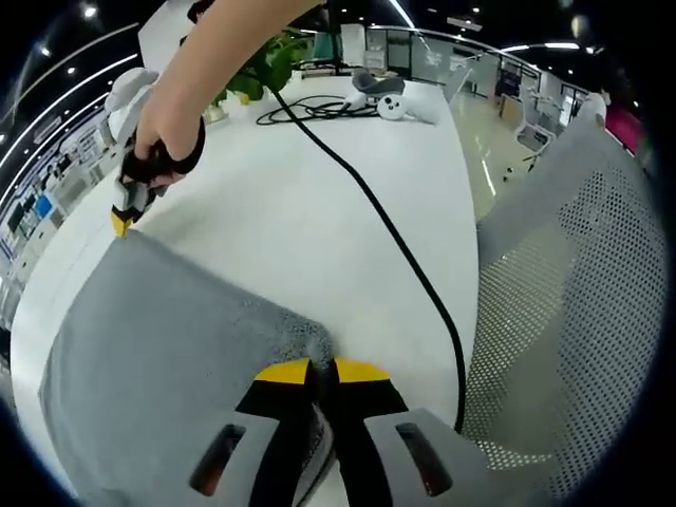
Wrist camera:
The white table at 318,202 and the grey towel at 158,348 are 20 centimetres apart.
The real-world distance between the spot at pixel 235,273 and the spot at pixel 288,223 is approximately 7 centimetres.
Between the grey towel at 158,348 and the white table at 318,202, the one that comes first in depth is the grey towel.
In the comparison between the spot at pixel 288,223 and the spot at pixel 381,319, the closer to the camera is the spot at pixel 381,319.
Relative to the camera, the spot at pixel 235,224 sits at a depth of 21 centimetres.
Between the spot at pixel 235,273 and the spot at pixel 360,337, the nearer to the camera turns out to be the spot at pixel 360,337.
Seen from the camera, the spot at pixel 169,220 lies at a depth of 23 centimetres.
